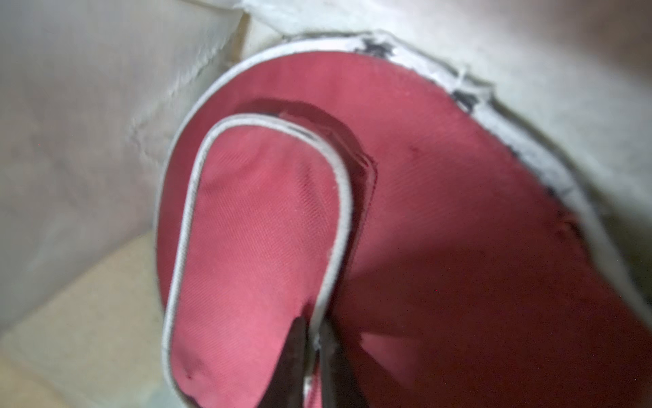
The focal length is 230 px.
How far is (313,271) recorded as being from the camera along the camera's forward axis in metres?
0.093

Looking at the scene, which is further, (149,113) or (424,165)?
(149,113)

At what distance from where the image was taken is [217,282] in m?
0.116

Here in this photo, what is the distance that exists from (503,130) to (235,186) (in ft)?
0.345

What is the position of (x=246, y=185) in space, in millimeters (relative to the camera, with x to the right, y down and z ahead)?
(-33, -7, 108)

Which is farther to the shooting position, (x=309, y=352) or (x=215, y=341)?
(x=215, y=341)

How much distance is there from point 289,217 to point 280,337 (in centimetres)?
4.9

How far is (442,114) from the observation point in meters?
0.073

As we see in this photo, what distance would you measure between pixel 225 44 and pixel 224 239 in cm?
9.2

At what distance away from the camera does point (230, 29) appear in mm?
112

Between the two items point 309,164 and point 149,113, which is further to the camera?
point 149,113

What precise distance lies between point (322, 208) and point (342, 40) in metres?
0.060

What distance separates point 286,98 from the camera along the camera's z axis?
3.93 inches

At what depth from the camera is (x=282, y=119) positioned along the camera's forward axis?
98 mm

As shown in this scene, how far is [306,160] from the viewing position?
0.093 metres

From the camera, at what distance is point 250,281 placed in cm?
10.7

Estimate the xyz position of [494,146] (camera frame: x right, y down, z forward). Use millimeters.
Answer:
(54, -15, 69)

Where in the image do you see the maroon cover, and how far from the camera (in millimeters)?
(441, 211), 79 millimeters
